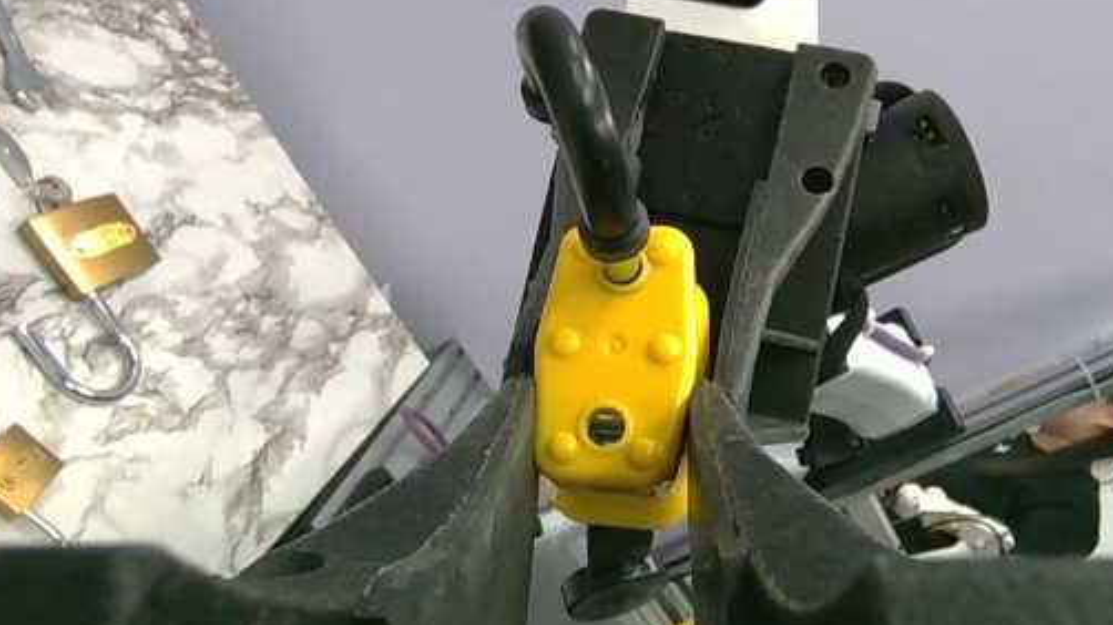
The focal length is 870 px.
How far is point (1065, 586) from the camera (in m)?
0.033
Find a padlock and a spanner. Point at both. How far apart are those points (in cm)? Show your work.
Padlock: at (87, 240), depth: about 50.7 cm
Spanner: at (23, 83), depth: about 53.1 cm
Difference in the image plane: about 11.4 cm
Depth difference = 53.1 - 50.7 = 2.4 cm
Distance = sqrt(difference in the image plane^2 + depth difference^2) = sqrt(11.4^2 + 2.4^2) = 11.6 cm
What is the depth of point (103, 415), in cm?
47.9
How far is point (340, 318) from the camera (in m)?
0.717
